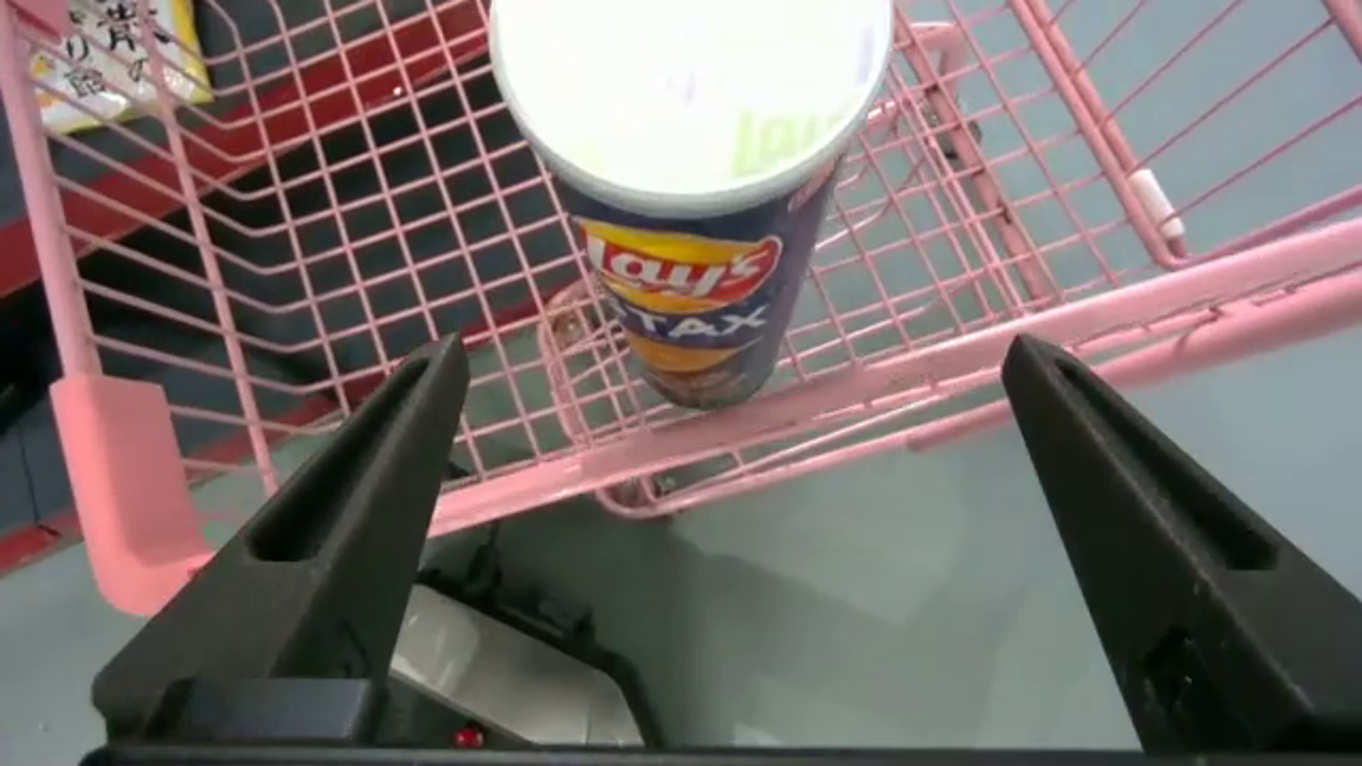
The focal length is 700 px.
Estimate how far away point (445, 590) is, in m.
0.728
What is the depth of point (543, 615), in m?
0.843
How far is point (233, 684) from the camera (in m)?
0.066
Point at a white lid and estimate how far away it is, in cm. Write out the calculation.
Location: (688, 103)
Edges: (509, 108), (867, 108)
Size in pixels = 867 - 509 = 358 px
True size ≈ 6.0 cm
Depth = focal length × true size / size in pixels = 700 × 6.0 / 358 = 11.7 cm
